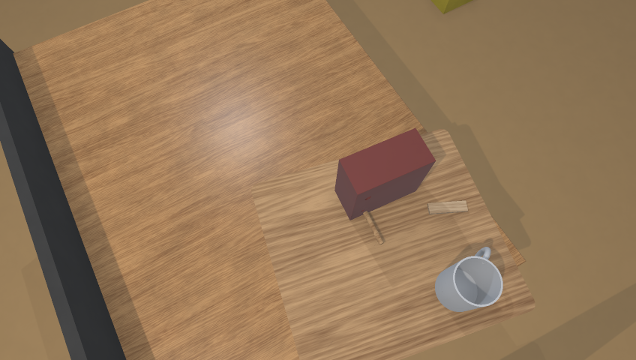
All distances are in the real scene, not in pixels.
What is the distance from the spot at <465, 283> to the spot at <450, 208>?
0.146 m
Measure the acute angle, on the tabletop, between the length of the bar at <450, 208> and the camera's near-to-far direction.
84 degrees
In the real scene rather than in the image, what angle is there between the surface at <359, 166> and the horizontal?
0 degrees
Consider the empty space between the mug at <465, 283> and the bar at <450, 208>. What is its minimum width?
0.094 m
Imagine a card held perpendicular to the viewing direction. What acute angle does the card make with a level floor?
22 degrees
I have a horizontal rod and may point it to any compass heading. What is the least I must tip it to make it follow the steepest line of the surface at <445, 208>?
1 degree
